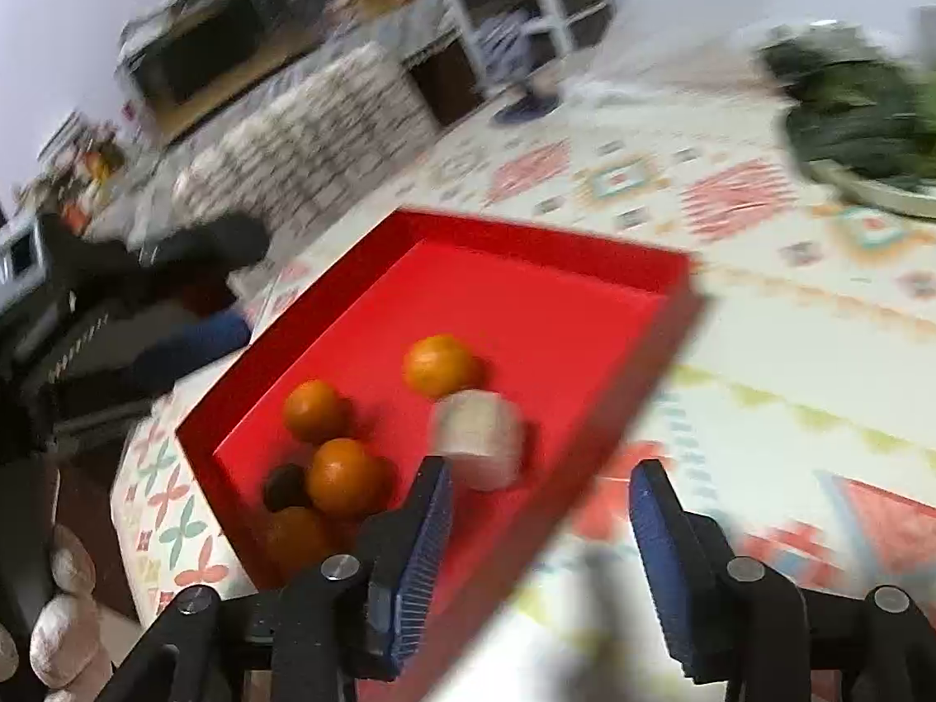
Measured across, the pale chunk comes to 0.040 m.
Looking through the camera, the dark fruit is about 0.222 m away.
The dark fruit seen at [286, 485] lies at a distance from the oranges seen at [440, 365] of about 0.099 m.
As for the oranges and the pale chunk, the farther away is the oranges.
